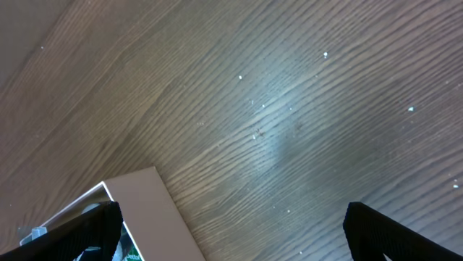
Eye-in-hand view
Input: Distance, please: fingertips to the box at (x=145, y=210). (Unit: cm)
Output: 25.5 centimeters
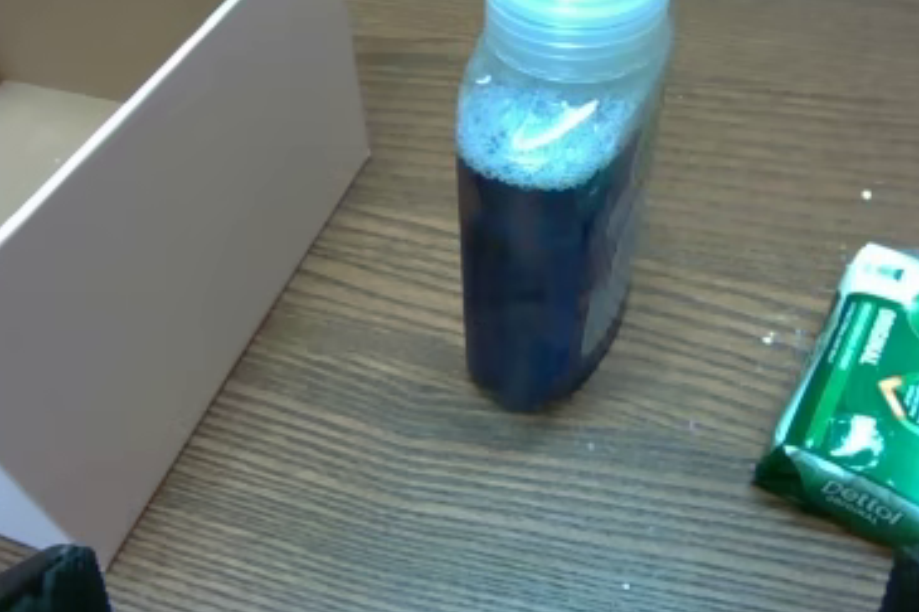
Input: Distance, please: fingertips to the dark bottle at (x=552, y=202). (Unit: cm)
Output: 10.1 centimeters
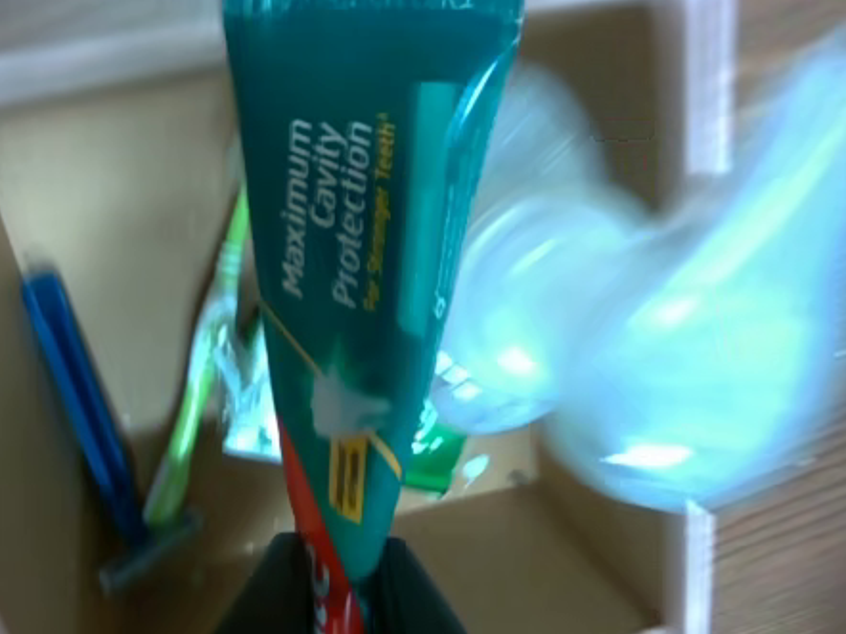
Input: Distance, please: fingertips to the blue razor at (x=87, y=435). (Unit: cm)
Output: 16.2 centimeters
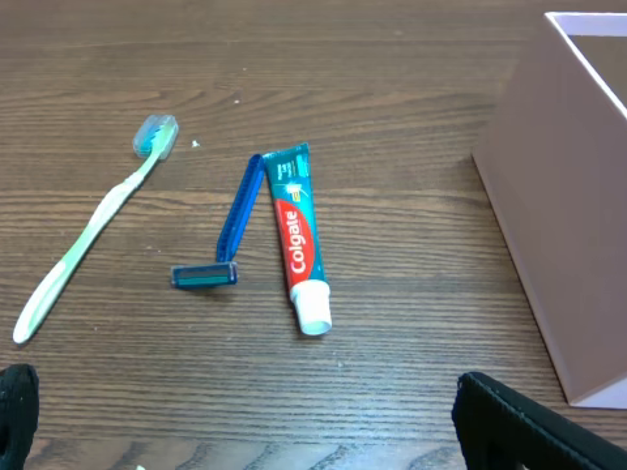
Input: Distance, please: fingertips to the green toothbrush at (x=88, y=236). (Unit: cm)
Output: 20.3 centimeters
